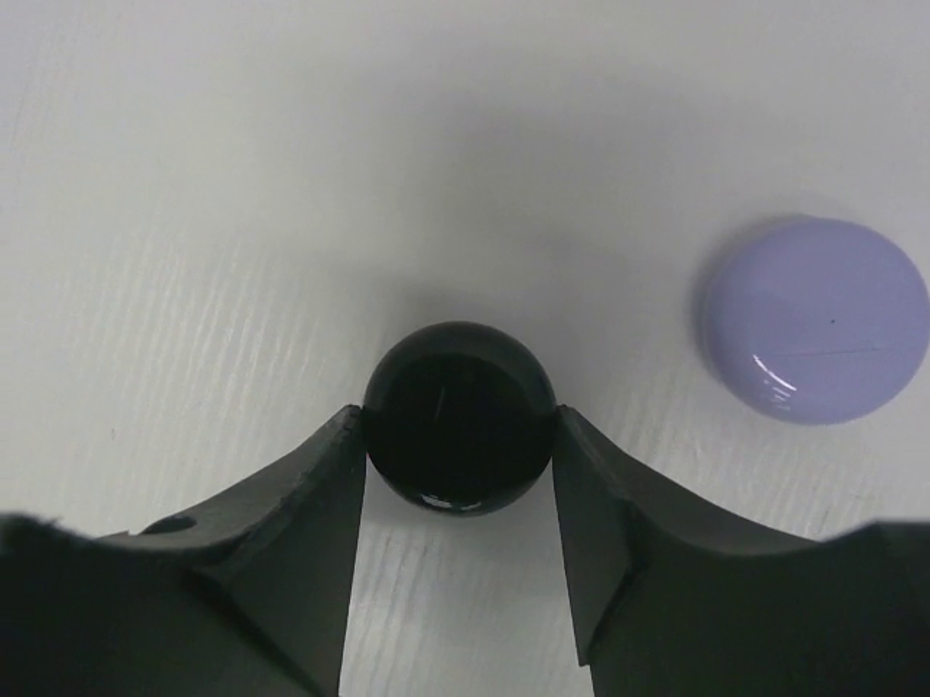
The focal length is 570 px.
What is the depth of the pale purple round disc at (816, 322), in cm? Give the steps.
Physical size ≈ 4.9 cm
Endpoints: (816, 219), (816, 423)
Size in the image = 423 − 219 = 204 px
Distance from the camera = focal length × physical size / size in the image = 570 × 4.9 / 204 = 13.7 cm
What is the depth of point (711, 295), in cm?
14.4
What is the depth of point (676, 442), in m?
0.15
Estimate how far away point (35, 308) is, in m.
0.16
